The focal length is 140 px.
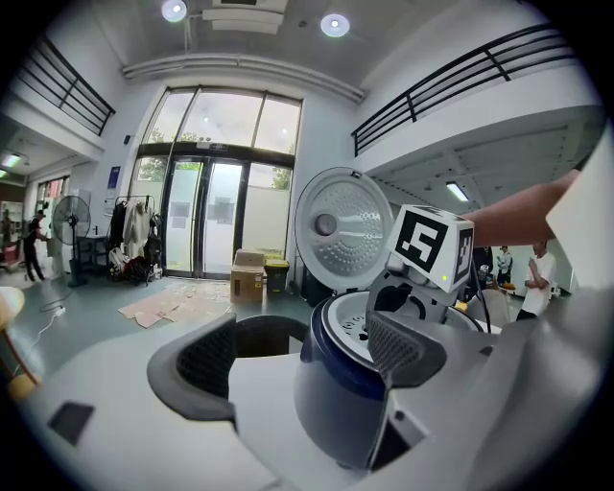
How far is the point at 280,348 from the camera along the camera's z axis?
23.52 inches

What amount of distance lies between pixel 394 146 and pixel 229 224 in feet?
10.986

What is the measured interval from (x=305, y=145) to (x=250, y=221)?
6.820ft

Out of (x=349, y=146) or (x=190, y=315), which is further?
(x=349, y=146)

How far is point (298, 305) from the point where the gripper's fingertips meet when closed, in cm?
225.8

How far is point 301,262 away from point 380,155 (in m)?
2.445

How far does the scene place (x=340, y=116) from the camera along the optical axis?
3.094 meters

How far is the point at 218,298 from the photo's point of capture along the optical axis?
6.464 ft

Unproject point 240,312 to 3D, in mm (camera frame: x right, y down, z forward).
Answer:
(-870, 905, 1743)

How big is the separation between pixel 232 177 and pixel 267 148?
103.0 centimetres

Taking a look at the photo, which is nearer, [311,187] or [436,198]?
[311,187]

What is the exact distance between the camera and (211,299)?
1.906 m

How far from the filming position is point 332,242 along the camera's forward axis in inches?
11.17

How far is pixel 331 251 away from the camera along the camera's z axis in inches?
11.20

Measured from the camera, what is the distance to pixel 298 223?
0.859ft

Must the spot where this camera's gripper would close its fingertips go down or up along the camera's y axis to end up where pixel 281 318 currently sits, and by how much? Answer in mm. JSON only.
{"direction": "down", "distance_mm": 292}

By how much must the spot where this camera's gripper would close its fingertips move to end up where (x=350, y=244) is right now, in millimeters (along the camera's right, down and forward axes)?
(86, -54, 190)

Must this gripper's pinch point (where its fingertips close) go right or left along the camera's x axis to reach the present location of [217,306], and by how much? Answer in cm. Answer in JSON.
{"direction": "left", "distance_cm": 124.2}

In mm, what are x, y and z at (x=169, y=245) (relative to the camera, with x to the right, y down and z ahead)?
(-2824, 19, 2374)

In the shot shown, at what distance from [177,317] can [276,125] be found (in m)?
4.139

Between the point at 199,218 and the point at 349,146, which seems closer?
the point at 199,218

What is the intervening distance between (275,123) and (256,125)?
0.466m

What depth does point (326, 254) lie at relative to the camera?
280 millimetres

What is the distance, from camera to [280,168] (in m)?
3.025

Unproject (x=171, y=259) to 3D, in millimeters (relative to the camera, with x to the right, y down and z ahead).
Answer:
(-2802, 320, 2399)

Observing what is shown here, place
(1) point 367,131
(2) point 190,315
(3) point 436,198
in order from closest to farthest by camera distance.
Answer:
(2) point 190,315 → (1) point 367,131 → (3) point 436,198

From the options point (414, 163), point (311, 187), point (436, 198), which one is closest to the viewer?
point (311, 187)
